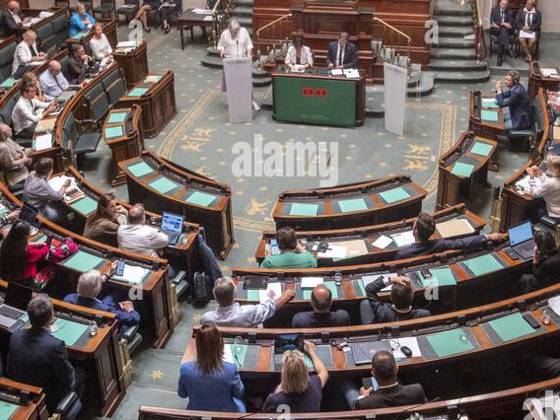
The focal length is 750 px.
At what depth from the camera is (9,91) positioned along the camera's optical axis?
11.7 m

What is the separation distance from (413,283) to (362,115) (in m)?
6.31

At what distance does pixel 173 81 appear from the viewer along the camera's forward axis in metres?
13.2

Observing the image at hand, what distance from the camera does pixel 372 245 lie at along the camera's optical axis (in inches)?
310

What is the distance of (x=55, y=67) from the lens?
40.9ft

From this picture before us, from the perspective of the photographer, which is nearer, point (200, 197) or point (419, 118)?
point (200, 197)

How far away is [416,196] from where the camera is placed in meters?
9.14

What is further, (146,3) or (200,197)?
(146,3)

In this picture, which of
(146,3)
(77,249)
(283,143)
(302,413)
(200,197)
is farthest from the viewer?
(146,3)

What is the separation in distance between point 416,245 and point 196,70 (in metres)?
9.03

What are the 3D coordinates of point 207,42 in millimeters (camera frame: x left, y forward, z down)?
(1645, 17043, -3807)

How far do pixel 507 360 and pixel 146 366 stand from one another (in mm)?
3320

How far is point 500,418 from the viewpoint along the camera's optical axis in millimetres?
5132

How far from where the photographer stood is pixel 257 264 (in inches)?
315

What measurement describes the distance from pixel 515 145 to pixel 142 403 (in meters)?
7.44

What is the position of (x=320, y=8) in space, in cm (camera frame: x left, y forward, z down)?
(-80, 1462, -394)

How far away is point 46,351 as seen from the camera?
18.7 ft

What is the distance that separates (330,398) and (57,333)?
7.63 feet

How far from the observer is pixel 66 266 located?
736cm

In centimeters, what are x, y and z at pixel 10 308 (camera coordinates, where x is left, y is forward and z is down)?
(240, 670, 87)

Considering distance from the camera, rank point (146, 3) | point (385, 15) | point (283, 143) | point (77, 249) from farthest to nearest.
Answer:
point (146, 3) > point (385, 15) > point (283, 143) > point (77, 249)

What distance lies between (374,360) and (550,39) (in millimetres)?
13706

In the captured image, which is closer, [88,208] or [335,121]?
[88,208]
